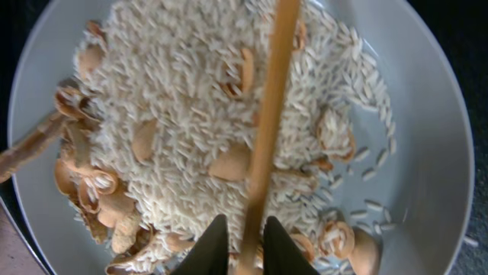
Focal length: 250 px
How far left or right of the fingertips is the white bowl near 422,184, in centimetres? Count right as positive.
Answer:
6.8
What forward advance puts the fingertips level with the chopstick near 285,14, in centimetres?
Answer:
3.1
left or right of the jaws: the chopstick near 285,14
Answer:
right
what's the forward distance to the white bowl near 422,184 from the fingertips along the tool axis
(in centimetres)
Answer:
0.5
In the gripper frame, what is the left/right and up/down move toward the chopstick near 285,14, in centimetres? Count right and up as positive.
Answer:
(1.6, 7.4)
